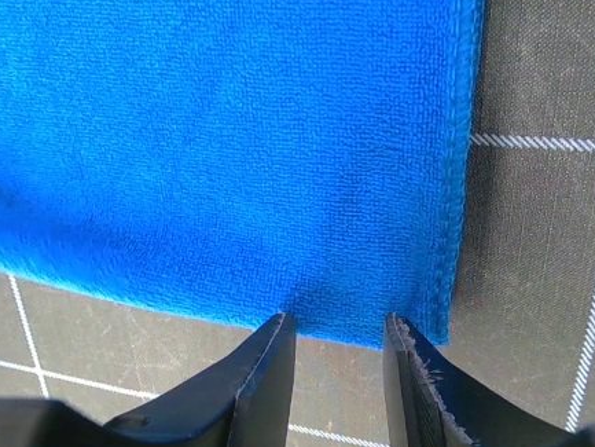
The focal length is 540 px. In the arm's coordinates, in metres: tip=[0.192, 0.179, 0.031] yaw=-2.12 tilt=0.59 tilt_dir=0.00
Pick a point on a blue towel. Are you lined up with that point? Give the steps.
Blue towel: pixel (215, 129)
Going straight down, the gripper lands at: (348, 317)
Gap right in the image ≈ -0.039 m
Gap up in the image ≈ 0.052 m
Image right, in the arm's axes = (cos(yaw), sin(yaw)) = (cos(-2.12), sin(-2.12)) = (-0.522, -0.853)
Image up, in the arm's axes = (-sin(yaw), cos(yaw)) = (0.853, -0.522)
Move = gap right × image right + gap up × image up = -0.039 × (-0.522, -0.853) + 0.052 × (0.853, -0.522) = (0.065, 0.006) m
Goal = tip + move = (0.192, 0.179) + (0.065, 0.006) = (0.257, 0.185) m
Distance to move = √(0.065² + 0.006²) = 0.065 m
Lined up (within 0.02 m)? 0.065 ≥ 0.02, so no
